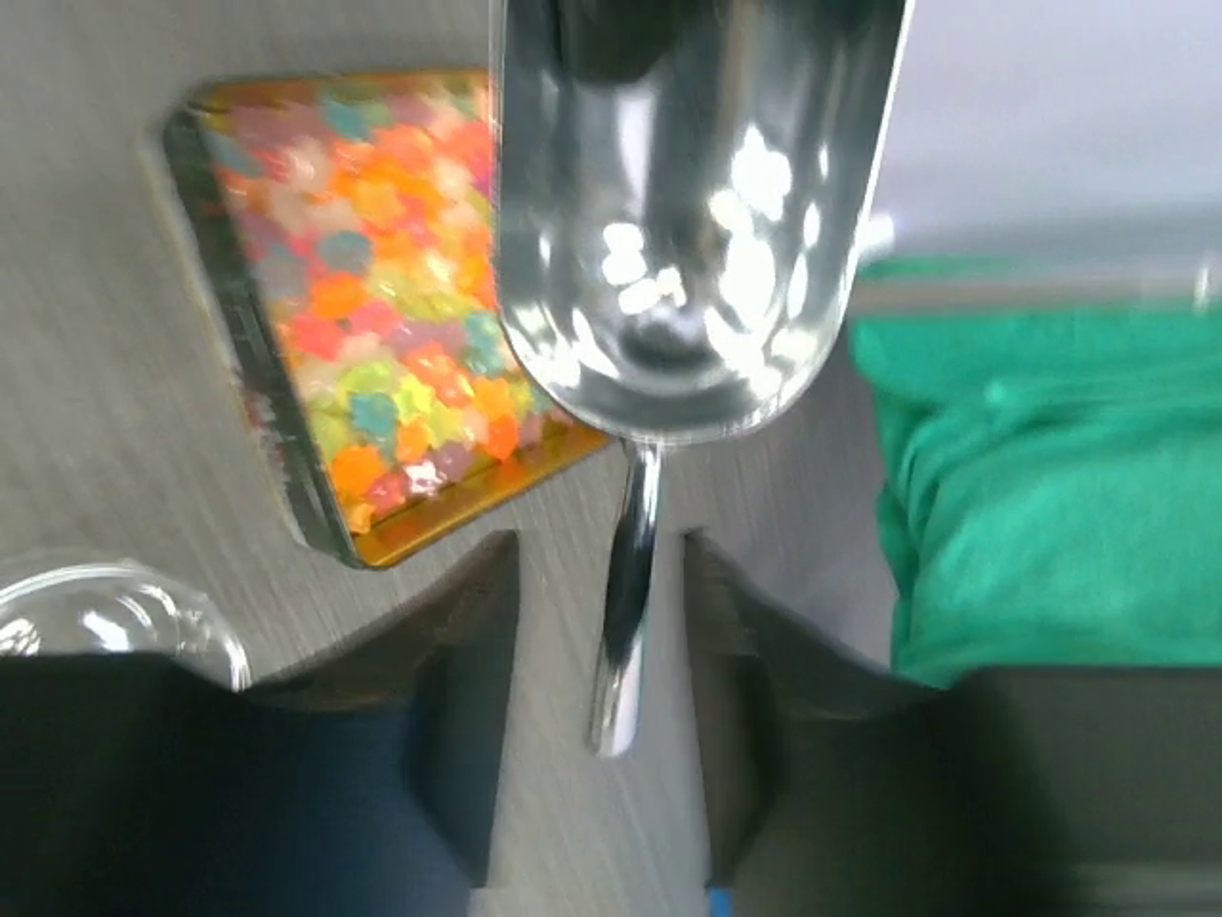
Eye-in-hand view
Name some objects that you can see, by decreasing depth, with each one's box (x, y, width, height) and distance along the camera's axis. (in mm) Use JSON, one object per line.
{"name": "green cloth", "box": [850, 302, 372, 384], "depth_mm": 414}
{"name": "tray of colorful candy", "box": [162, 71, 441, 496], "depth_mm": 289}
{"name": "clear glass bowl", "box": [0, 554, 250, 138], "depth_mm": 244}

